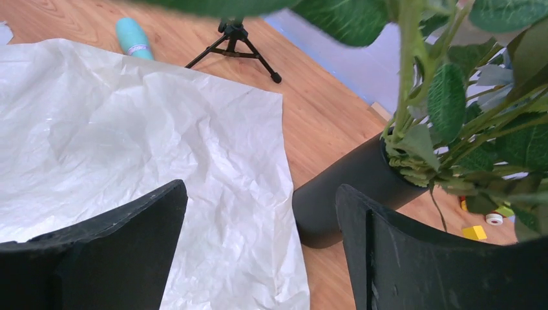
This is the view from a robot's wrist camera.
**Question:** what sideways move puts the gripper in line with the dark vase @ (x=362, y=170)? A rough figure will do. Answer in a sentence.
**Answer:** Seen from the wrist camera, the dark vase @ (x=362, y=170) is offset from the fingertips by 10 centimetres to the right.

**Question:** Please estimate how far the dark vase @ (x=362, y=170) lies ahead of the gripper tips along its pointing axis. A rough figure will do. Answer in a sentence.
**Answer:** Projected onto the approach axis, the distance from the fingertips to the dark vase @ (x=362, y=170) comes to 8 centimetres.

